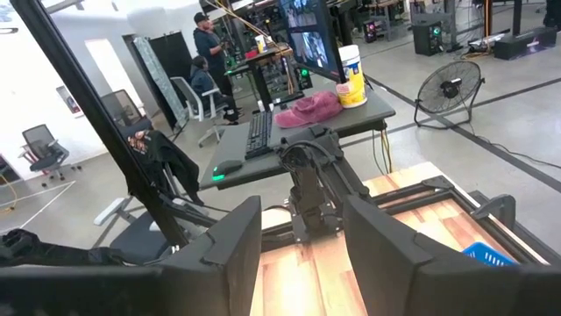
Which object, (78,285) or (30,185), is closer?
(78,285)

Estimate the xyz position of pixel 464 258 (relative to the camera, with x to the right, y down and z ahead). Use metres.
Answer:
(0.042, 0.022, 0.062)

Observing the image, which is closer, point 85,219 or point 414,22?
point 85,219

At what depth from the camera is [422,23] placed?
4957 millimetres

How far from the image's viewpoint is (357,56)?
3.390ft

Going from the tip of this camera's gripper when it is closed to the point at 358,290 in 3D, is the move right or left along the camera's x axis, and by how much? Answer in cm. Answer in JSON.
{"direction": "right", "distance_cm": 16.3}

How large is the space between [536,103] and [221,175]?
309.4cm

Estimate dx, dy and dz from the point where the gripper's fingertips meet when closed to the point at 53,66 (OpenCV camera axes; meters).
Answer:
(-0.440, -0.199, 0.431)

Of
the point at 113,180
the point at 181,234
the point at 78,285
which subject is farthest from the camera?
the point at 113,180

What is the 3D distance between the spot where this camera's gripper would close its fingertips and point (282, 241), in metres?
0.71

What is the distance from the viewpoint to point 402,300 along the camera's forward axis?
6.7cm

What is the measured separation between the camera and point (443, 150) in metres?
2.44

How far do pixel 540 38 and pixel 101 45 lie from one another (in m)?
6.53

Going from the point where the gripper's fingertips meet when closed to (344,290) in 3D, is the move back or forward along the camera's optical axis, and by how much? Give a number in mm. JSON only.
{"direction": "forward", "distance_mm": 505}

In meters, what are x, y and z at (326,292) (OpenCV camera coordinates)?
(0.110, 0.292, 0.624)

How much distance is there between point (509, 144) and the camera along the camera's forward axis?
2231 millimetres

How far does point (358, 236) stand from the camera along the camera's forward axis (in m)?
0.09

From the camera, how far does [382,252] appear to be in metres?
0.07

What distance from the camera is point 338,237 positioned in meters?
0.75

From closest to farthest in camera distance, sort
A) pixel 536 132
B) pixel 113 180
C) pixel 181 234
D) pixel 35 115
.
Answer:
pixel 181 234
pixel 536 132
pixel 113 180
pixel 35 115

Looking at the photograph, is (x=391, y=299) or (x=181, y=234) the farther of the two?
(x=181, y=234)

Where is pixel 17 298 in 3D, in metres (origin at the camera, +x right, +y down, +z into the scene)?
(-0.032, 0.017, 0.035)

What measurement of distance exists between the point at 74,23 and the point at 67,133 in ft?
6.26

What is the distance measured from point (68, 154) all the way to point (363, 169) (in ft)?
17.40

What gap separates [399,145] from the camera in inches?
107.64

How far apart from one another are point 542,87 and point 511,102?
380mm

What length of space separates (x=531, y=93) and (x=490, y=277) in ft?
12.33
